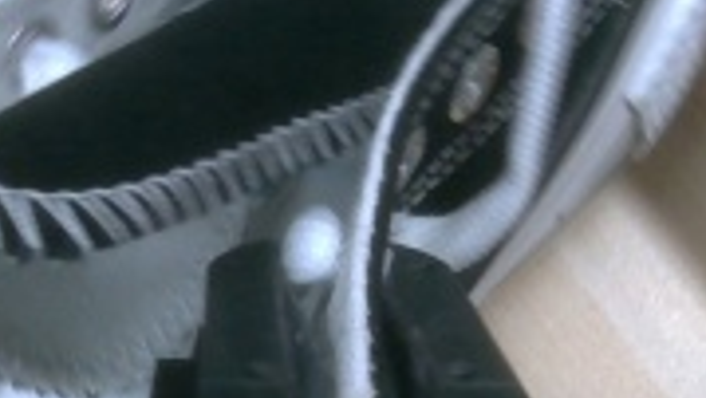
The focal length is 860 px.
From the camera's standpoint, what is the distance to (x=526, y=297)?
16.9 cm

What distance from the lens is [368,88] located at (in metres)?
0.12

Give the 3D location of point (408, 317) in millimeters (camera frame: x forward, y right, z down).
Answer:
(89, 5, 12)

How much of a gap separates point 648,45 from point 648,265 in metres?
0.04

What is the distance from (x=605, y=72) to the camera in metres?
0.15

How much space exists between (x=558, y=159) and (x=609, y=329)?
0.128 feet

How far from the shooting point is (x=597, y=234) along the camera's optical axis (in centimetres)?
17.2

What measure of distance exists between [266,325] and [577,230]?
0.332 ft

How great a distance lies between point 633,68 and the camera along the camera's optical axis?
0.15 meters

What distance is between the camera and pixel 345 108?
11.7cm

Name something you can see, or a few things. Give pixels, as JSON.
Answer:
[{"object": "eyelets", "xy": [475, 84]}]

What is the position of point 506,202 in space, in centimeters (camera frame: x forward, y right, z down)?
(13.1, 2.2, 0.1)

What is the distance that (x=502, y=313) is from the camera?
168mm

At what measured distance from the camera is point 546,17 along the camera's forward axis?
132 millimetres
